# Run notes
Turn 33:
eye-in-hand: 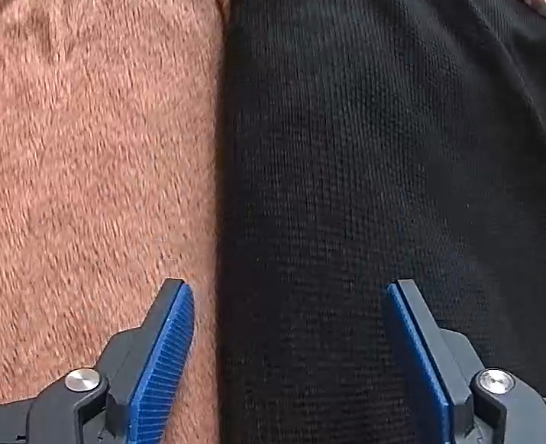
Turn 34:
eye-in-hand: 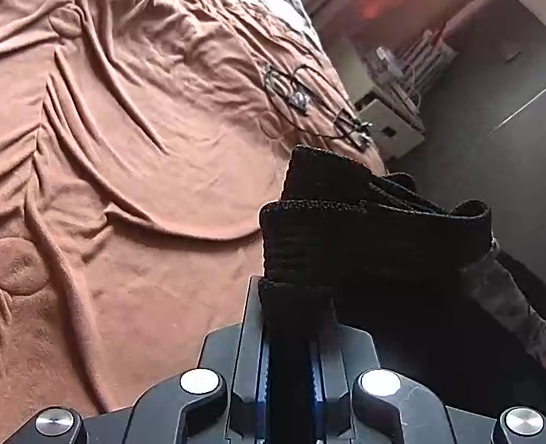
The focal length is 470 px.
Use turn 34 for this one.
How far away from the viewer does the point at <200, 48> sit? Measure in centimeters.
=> 72.3
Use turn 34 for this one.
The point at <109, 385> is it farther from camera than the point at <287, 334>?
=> Yes.
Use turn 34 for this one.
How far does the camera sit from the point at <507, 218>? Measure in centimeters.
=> 169.5
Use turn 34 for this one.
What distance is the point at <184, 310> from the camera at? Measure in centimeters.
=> 45.8
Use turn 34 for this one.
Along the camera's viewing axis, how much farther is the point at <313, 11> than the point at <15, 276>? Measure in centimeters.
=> 133.1
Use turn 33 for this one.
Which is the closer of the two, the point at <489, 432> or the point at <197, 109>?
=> point at <489, 432>
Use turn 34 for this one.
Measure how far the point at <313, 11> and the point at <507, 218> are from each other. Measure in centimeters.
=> 110.0
